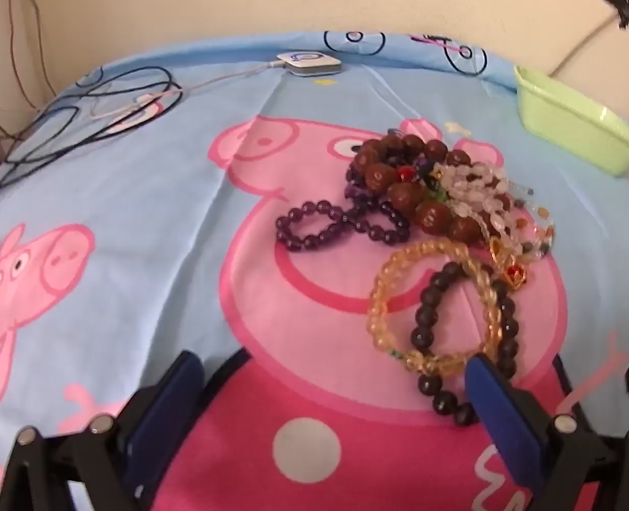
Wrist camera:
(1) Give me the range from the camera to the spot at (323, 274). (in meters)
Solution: 0.140 meters
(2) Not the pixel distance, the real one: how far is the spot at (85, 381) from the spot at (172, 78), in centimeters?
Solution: 40.1 centimeters
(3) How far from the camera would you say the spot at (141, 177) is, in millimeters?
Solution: 195 millimeters
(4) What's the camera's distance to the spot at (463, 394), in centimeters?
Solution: 10.3 centimeters
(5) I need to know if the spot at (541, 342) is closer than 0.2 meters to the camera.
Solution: yep
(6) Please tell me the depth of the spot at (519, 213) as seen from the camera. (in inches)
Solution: 6.7 inches
